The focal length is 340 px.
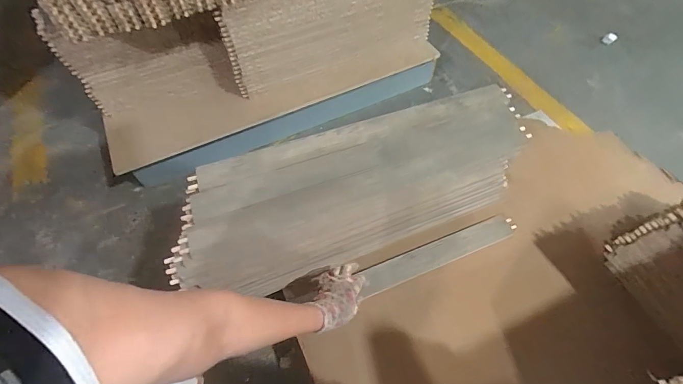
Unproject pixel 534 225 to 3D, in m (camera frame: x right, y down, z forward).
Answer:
(0.474, 0.082, 0.836)

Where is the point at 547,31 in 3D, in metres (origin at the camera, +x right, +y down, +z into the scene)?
(0.898, -0.702, 1.486)

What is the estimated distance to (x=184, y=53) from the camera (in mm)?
984

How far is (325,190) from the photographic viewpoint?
61.8 cm

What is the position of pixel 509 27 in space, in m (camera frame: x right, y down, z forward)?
(0.752, -0.736, 1.525)

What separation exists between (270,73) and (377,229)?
604mm

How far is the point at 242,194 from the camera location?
61.3 cm

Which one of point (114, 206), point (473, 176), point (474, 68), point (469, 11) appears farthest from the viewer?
point (469, 11)

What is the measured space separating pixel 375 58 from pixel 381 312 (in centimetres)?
83.8

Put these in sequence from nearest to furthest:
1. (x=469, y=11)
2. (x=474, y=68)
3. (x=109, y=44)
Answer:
(x=109, y=44) < (x=474, y=68) < (x=469, y=11)

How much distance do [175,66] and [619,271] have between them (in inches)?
49.11

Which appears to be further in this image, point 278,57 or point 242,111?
point 242,111

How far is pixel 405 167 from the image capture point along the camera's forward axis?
0.64m

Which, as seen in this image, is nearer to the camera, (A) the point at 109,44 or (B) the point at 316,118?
(A) the point at 109,44

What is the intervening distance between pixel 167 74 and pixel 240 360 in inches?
32.33

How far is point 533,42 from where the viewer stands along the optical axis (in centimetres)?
152.0

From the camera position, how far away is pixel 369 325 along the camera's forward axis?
73.3 cm

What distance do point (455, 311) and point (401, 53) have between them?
0.86 m

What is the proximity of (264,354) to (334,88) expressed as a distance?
80.1 cm

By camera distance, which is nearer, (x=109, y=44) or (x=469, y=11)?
(x=109, y=44)

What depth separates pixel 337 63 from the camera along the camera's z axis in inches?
43.08

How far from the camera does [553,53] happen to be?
4.888 ft

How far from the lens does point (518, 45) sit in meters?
1.55
